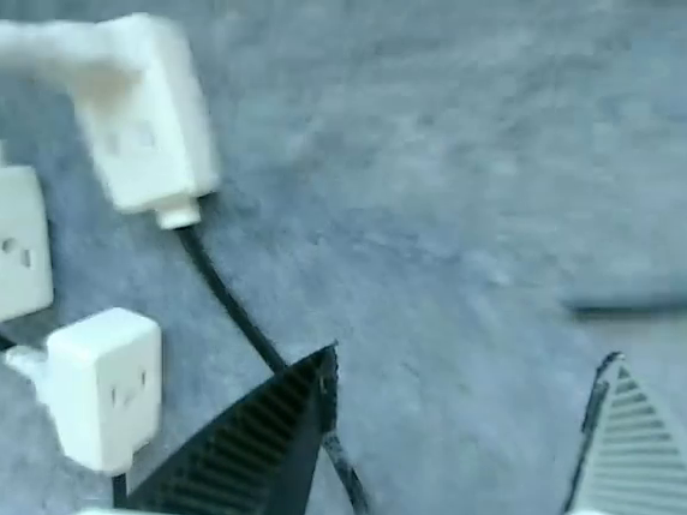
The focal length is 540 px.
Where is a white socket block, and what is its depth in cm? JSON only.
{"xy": [15, 251], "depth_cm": 17.3}
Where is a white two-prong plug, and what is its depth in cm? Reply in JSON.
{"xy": [96, 375], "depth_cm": 16.1}
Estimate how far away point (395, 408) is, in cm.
17.0
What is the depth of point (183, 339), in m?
0.181
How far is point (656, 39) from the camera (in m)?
0.128
